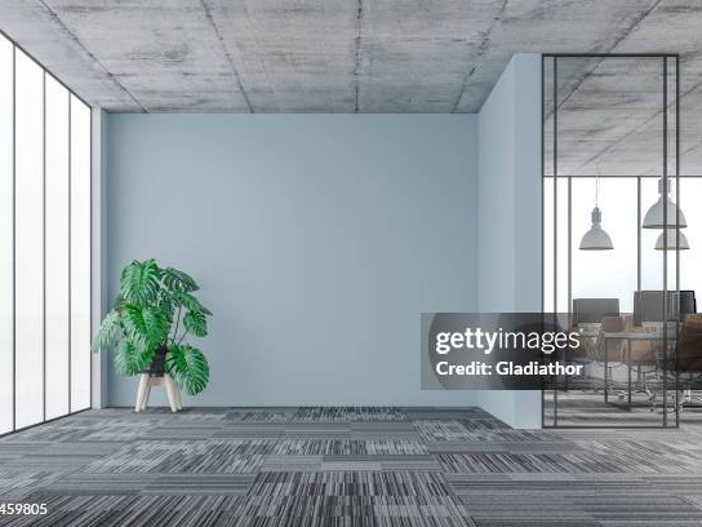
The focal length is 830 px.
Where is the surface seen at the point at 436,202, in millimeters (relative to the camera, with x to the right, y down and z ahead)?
(928, -663, 9025)

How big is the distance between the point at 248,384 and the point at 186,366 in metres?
0.96

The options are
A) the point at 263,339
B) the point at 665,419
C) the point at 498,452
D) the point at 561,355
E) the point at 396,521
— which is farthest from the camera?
the point at 561,355

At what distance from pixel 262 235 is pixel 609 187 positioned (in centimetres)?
597

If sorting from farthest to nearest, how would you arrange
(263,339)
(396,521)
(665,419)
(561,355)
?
(561,355), (263,339), (665,419), (396,521)

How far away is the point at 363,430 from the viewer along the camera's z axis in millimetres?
7086

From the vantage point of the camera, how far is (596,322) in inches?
413

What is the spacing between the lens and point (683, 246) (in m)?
11.5

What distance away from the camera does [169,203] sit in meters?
9.00

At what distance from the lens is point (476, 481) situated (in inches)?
195

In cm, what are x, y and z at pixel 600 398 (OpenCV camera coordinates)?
(296, 160, 989)

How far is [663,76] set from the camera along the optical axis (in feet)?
23.2

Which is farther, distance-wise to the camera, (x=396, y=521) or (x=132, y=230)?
(x=132, y=230)

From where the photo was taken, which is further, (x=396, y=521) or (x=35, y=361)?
(x=35, y=361)

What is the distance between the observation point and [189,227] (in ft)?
29.5

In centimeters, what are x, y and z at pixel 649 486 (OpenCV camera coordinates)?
(172, 128, 481)

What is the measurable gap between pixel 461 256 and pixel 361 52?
2.83 m

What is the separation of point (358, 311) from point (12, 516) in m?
5.24

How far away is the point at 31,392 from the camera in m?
7.99

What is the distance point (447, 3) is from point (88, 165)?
15.0 feet

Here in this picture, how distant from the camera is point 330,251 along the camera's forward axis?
8992 mm

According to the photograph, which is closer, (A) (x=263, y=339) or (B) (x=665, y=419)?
(B) (x=665, y=419)

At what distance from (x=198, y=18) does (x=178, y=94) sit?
218cm
